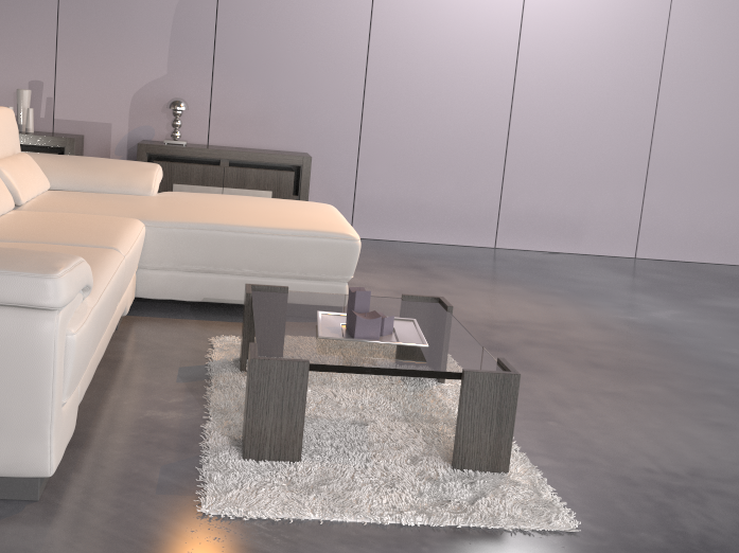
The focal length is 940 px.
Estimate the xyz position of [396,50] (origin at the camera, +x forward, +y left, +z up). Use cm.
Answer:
(614, -17, 149)

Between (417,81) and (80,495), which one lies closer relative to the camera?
(80,495)

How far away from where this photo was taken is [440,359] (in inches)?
101

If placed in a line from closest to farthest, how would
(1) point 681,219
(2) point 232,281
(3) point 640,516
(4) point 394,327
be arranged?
(3) point 640,516 → (4) point 394,327 → (2) point 232,281 → (1) point 681,219

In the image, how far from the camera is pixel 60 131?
19.4 feet

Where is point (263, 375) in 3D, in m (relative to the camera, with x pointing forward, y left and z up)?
(2.37, 0.27, -0.25)

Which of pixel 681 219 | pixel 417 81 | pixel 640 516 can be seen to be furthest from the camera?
pixel 681 219

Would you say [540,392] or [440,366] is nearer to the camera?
[440,366]

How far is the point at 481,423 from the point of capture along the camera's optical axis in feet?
8.13

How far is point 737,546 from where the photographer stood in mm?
2269

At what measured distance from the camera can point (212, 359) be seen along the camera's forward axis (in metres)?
3.28

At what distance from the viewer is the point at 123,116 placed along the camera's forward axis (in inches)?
235

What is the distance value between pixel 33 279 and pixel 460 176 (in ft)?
15.3

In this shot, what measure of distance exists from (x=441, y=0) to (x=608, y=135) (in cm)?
146

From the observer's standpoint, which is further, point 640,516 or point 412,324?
point 412,324

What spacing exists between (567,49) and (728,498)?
4.31 metres

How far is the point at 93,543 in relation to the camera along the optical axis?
75.7 inches

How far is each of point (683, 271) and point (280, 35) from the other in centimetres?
304

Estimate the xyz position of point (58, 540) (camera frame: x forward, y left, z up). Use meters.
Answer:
(1.92, 0.64, -0.55)

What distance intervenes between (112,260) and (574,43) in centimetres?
432

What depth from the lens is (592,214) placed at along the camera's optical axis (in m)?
6.56

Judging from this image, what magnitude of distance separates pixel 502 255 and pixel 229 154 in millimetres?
1899

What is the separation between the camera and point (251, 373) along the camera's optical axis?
2.36 m
